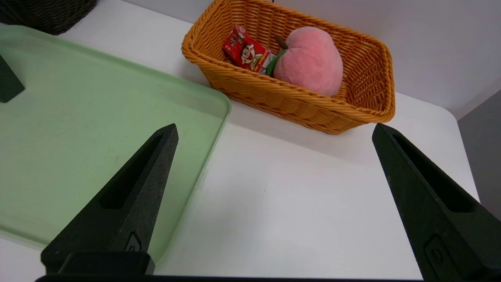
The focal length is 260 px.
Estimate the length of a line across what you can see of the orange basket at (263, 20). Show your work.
True span ≈ 29.0 cm
Opposite edges: (189, 31), (394, 100)
Span in the image = √((394 − 189)² + (100 − 31)²) = 216 px
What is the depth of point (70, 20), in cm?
42.3
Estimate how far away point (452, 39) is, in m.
0.406
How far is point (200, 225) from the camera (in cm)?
28.7
